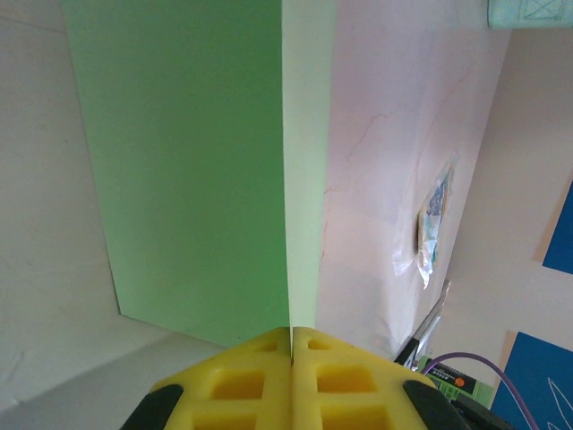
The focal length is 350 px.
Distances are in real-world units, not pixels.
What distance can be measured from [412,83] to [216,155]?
0.622 ft

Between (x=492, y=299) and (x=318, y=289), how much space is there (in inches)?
22.14

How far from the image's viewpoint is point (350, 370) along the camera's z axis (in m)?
0.071

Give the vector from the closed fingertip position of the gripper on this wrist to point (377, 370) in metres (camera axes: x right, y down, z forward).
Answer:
(0.016, -0.005, -0.026)

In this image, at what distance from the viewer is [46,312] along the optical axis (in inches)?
3.04

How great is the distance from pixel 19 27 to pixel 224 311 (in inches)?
2.83

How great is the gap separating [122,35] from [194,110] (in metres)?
0.019

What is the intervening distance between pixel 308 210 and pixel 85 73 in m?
0.106

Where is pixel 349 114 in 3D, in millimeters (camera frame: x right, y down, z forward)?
(30, -47, 166)

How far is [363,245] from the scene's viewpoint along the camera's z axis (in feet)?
0.753

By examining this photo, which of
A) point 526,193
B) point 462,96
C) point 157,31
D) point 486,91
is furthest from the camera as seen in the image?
point 526,193

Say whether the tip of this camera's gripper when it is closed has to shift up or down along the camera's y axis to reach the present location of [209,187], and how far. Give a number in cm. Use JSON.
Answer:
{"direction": "up", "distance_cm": 4.1}

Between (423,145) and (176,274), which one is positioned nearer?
(176,274)

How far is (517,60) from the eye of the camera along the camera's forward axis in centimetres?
53.3

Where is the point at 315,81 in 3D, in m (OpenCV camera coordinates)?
(0.011, -0.052, 0.137)

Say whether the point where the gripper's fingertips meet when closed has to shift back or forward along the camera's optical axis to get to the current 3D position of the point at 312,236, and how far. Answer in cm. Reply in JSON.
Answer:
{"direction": "forward", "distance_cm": 7.5}

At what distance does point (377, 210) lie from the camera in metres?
0.232

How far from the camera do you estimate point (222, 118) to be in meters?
0.071

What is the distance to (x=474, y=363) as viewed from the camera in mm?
653

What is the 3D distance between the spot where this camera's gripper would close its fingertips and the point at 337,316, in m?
0.137

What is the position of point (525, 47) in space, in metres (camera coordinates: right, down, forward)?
(0.360, -0.252, 0.526)

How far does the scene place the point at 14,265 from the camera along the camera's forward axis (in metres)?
0.070

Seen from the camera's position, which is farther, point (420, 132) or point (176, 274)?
point (420, 132)

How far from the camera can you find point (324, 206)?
17.1cm

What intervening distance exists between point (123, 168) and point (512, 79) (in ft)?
2.086

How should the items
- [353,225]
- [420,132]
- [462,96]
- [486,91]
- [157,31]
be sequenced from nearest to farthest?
1. [157,31]
2. [353,225]
3. [420,132]
4. [462,96]
5. [486,91]

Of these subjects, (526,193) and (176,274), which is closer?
(176,274)
